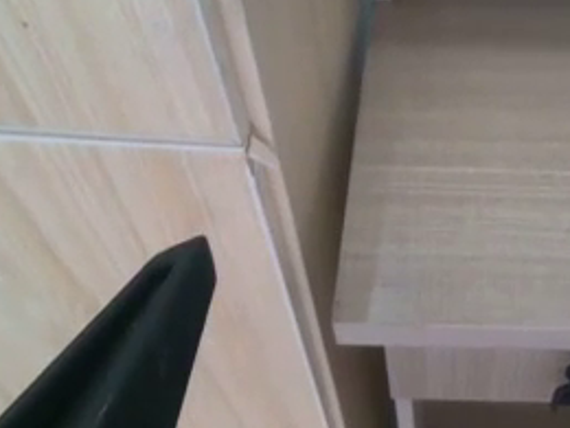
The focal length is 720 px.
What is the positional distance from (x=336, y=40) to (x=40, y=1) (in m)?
0.244

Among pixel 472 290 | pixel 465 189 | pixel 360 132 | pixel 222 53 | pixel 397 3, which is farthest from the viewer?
pixel 397 3

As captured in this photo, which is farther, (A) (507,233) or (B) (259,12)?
(A) (507,233)

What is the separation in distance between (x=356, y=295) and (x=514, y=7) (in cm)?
31.3

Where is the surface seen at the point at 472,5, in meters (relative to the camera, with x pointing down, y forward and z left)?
(-0.177, 0.629, -0.159)

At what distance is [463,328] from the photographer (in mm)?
436

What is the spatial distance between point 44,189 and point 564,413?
778 millimetres

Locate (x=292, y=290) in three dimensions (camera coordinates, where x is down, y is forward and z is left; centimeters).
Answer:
(5.4, 51.2, -0.5)

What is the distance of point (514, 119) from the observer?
53.9 cm

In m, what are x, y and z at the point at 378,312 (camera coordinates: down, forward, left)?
(0.062, 0.453, -0.057)

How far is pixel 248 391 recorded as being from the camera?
0.650 metres

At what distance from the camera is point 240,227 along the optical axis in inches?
18.02

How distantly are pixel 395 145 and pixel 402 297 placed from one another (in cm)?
13.0

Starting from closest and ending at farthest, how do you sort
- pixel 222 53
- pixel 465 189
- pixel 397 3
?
1. pixel 222 53
2. pixel 465 189
3. pixel 397 3

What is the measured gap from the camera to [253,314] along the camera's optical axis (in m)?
0.540

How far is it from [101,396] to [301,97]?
0.391m

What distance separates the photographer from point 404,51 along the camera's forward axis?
1.974 feet

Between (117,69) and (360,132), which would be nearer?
(117,69)

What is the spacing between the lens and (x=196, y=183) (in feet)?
1.426

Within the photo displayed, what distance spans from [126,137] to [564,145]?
0.983 ft

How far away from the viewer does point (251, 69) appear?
1.254 feet

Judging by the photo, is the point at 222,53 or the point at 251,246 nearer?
the point at 222,53

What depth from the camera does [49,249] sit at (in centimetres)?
52.2
